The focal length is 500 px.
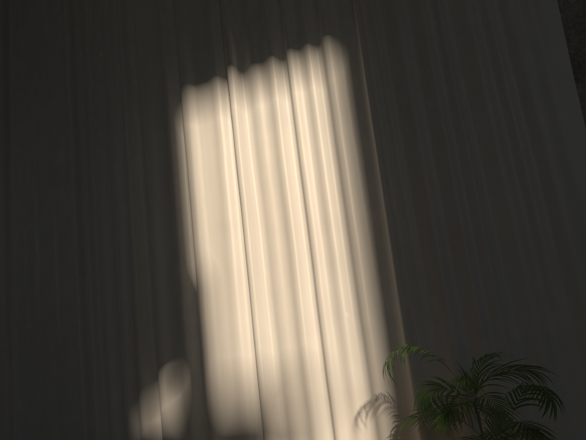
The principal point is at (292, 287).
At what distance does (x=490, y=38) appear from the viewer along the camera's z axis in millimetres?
4241

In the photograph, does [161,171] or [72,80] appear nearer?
[161,171]

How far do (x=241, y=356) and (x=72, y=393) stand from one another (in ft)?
7.09

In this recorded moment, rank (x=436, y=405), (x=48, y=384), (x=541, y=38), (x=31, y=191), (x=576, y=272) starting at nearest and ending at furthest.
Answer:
1. (x=436, y=405)
2. (x=576, y=272)
3. (x=541, y=38)
4. (x=48, y=384)
5. (x=31, y=191)

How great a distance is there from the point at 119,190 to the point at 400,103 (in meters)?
3.14

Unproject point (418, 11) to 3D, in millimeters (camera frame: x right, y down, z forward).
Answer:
(1118, -2472, 4495)

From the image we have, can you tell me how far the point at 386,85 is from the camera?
4549 millimetres

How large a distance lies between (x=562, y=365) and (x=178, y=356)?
11.3 feet

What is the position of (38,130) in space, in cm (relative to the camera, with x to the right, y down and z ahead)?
(-310, -192, 614)

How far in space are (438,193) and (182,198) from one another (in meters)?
2.60

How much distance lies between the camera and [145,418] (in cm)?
510

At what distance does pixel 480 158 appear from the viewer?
4183 mm

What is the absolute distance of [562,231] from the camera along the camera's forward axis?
387 centimetres

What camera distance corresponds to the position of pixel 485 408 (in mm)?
3100

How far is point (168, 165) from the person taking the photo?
534cm

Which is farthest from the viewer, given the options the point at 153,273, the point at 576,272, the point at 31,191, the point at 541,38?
the point at 31,191

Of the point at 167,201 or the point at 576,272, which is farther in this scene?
the point at 167,201

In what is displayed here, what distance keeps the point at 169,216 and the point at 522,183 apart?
3.39 m

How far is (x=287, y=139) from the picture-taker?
489cm

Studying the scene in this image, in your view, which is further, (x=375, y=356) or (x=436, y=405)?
(x=375, y=356)

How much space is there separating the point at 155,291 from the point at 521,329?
136 inches

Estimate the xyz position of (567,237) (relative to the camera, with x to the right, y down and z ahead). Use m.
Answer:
(2.10, -0.39, 3.85)

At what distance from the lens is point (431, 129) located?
4348 millimetres
